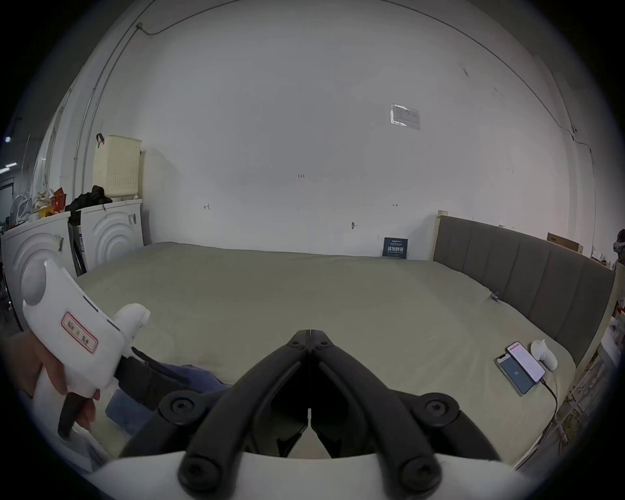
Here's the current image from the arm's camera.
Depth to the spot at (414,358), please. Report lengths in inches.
~12.7in.
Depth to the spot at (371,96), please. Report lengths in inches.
~35.2in.
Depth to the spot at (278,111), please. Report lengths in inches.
~36.9in.
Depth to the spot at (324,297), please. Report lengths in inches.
~23.0in.
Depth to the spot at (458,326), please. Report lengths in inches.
~15.7in.
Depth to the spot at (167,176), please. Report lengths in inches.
~40.8in.
